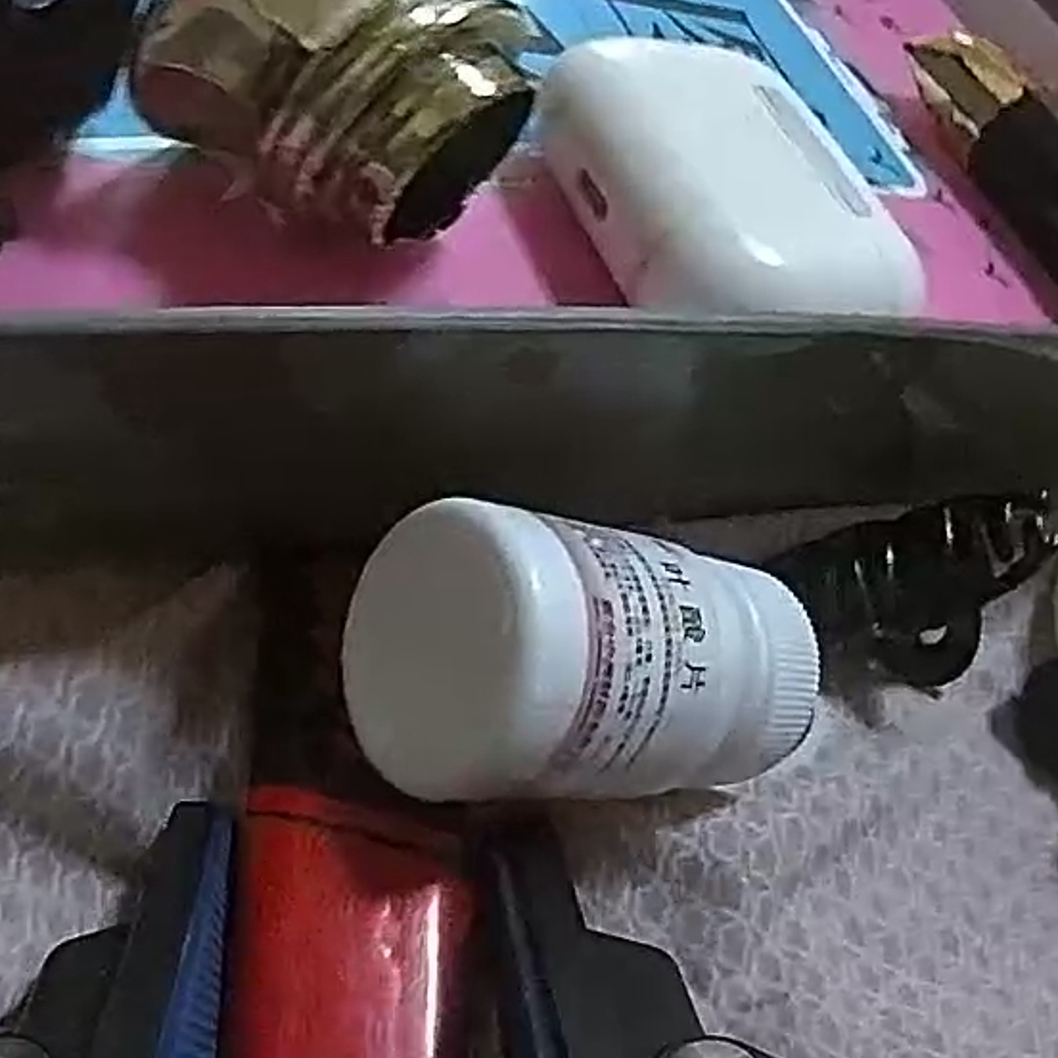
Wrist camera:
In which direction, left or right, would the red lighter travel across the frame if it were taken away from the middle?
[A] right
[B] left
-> B
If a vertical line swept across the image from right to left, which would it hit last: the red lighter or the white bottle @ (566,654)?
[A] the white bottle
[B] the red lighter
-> B
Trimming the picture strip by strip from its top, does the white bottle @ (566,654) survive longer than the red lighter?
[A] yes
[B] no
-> B
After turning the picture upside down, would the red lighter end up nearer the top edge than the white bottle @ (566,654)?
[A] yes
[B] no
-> A
